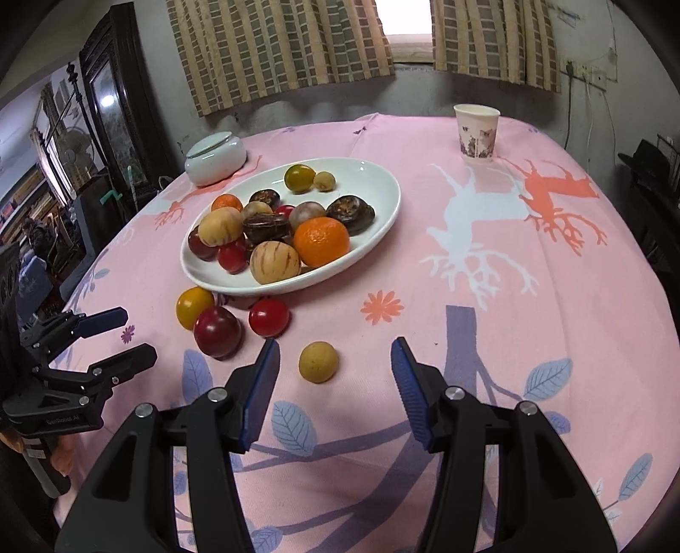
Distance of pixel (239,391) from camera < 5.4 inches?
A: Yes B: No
A

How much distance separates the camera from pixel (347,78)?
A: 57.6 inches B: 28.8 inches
B

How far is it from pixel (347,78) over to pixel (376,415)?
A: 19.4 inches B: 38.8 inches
B

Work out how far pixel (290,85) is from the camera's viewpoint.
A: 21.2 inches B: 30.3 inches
B

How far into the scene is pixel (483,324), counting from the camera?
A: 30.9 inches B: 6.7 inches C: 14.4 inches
B

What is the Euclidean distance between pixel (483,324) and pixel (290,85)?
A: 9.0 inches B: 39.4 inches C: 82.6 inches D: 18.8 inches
B

